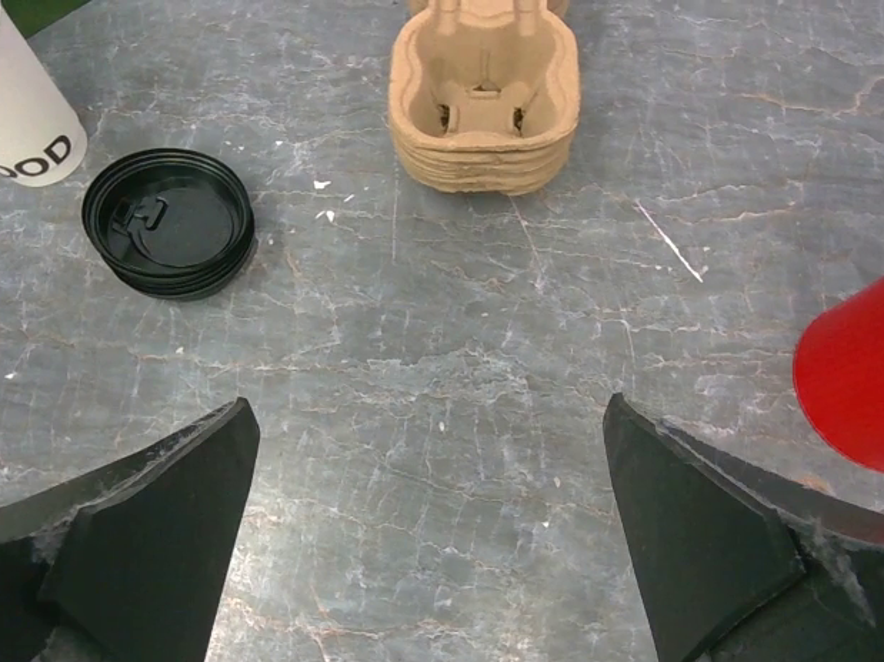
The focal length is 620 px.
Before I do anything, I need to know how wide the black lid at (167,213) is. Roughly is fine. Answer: About 0.10 meters across.
